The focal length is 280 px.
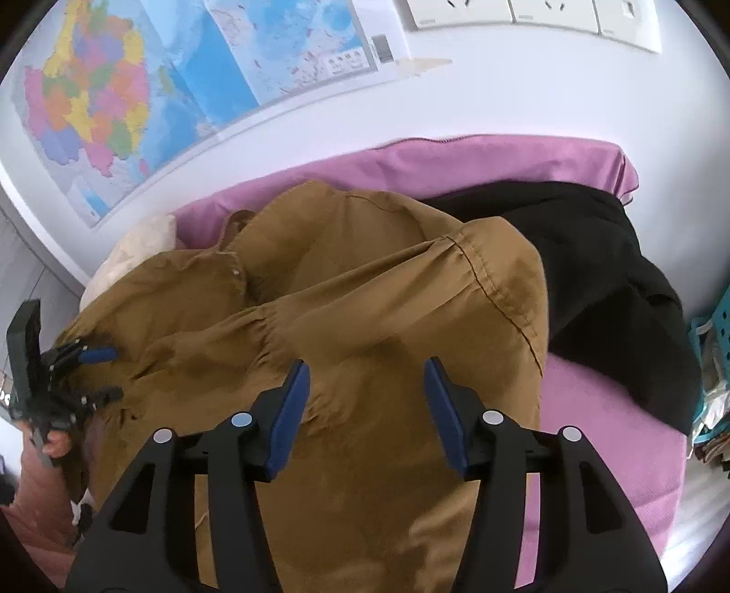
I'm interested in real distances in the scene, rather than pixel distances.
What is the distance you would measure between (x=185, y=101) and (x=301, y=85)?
168 millimetres

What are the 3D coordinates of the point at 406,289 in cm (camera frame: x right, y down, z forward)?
(2.0, -0.2, 13.9)

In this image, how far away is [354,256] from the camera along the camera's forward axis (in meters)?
0.22

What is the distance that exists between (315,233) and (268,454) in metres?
0.22

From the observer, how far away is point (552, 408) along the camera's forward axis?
0.15 meters

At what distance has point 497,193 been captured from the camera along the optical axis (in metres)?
0.23

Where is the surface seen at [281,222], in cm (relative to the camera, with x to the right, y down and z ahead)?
(-8.0, -6.7, 25.2)

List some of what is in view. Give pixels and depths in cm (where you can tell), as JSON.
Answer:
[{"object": "jacket", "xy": [365, 329]}, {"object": "purple sheet", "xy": [592, 402], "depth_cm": 13.4}, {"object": "black garment", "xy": [606, 283], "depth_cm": 13.8}, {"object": "map", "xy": [137, 91]}]

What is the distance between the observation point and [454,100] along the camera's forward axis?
0.22 metres

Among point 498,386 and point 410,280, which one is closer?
point 498,386

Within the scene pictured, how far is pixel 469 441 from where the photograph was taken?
0.223 feet

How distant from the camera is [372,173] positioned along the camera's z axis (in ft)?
0.97

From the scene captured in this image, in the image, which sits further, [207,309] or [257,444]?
[207,309]

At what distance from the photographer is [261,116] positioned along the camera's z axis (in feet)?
0.87

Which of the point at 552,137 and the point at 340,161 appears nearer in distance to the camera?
the point at 552,137

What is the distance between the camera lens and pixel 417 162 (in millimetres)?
273

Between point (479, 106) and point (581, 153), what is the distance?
0.12 metres

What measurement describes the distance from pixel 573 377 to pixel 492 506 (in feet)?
0.52
